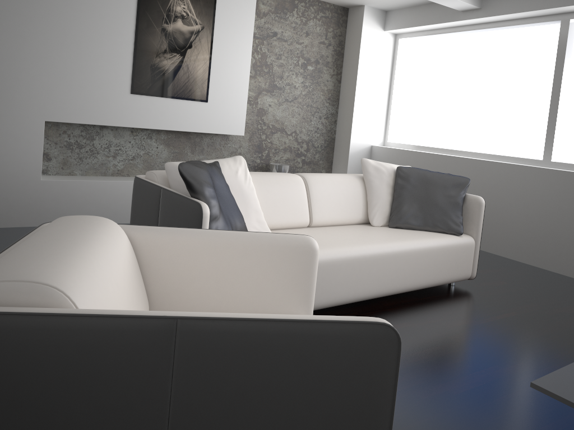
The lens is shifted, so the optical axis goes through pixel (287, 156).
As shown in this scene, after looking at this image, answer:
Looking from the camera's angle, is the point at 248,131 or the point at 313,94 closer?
the point at 248,131

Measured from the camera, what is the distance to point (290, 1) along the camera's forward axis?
552 cm

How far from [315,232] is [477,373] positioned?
122 centimetres

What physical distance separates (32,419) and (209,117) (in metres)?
4.02

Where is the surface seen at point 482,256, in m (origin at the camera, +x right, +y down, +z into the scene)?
(1.80, 0.92, 4.54)

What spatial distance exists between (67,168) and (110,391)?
385 cm

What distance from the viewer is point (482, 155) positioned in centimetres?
504

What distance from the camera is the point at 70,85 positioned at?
13.4 feet

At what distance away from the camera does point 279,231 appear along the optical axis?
3079mm

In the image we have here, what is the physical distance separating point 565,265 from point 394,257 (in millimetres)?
2081

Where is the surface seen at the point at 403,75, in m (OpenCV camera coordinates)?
(1.47, -1.02, 6.25)

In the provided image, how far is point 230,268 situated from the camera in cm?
166

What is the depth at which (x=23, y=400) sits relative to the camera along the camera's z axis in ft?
2.95

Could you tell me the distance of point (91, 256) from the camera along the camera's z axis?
1.18m

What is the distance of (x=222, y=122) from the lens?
193 inches

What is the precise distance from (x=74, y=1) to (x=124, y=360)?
149 inches

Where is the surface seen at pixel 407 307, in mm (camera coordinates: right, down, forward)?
(733, 923, 3009)

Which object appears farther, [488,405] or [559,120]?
[559,120]

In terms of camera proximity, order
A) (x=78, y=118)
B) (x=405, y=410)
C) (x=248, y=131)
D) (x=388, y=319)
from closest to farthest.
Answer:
(x=405, y=410) < (x=388, y=319) < (x=78, y=118) < (x=248, y=131)

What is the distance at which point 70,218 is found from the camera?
4.83ft

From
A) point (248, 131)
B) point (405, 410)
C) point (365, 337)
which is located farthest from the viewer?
point (248, 131)

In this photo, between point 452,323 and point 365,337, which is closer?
point 365,337

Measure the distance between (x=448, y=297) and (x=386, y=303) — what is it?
51cm
